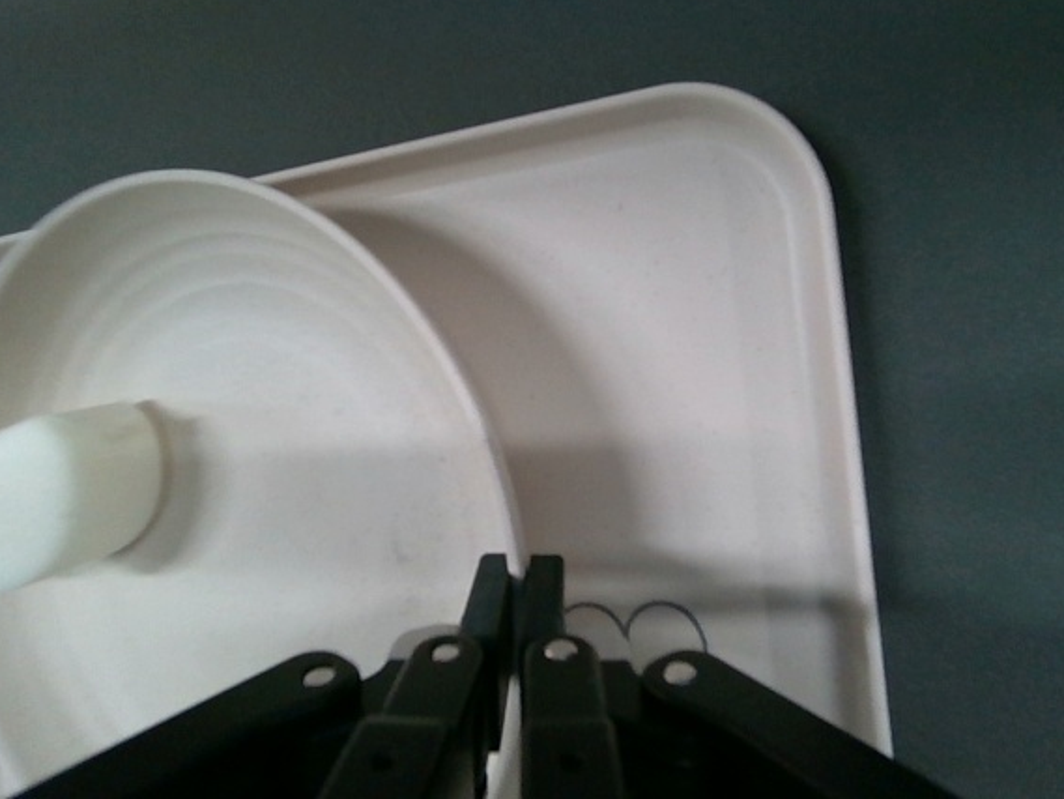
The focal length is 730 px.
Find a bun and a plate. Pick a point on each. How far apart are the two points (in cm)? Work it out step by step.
Bun: at (53, 500), depth ≈ 18.0 cm
Plate: at (288, 369), depth ≈ 19.8 cm
Difference in the image plane ≈ 6.2 cm
Depth difference = 19.8 - 18.0 = 1.8 cm
Distance = √(difference in the image plane² + depth difference²) = √(6.2² + 1.8²) = 6.5 cm
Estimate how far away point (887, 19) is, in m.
0.162
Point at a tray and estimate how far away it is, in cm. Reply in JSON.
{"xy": [698, 313], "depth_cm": 17.0}
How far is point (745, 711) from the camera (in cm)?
10.0
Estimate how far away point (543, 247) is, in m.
0.185
